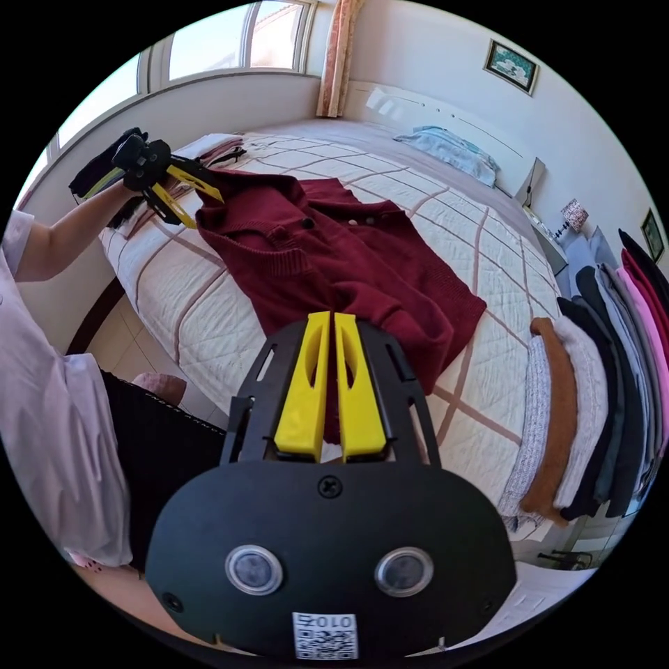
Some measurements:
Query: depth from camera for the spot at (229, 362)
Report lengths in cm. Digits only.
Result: 24.8
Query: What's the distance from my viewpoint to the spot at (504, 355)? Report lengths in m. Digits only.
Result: 0.287
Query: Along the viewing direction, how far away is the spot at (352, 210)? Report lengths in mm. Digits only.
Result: 338
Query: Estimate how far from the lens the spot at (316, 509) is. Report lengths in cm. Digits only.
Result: 4.0
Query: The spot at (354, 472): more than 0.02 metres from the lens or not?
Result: Yes.
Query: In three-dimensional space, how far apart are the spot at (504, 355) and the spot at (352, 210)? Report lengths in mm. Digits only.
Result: 410
